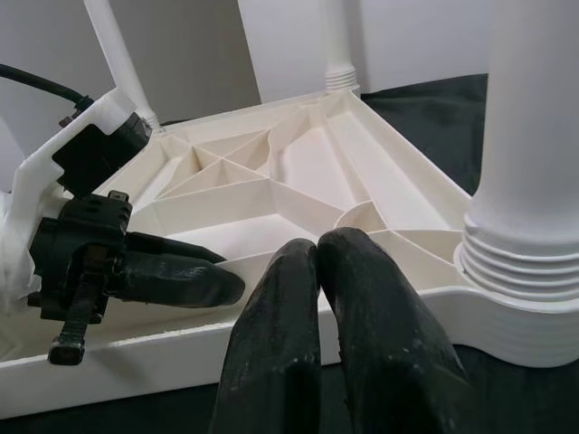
Operator: What depth would a depth sensor at the camera report for the spot at (x=263, y=135)?
Robot: 46.6 cm
Operator: Say the depth of the spot at (x=527, y=353).
Robot: 14.0 cm
Operator: How far away from the viewer does the spot at (x=517, y=59) sit?
Robot: 12.0 cm
Operator: Estimate how far from the lens the spot at (x=469, y=233) is.
Robot: 15.4 cm
Operator: depth of the spot at (x=520, y=195)
Robot: 13.0 cm
Operator: Tell me the distance from the viewpoint to the spot at (x=517, y=396).
Robot: 14.2 cm
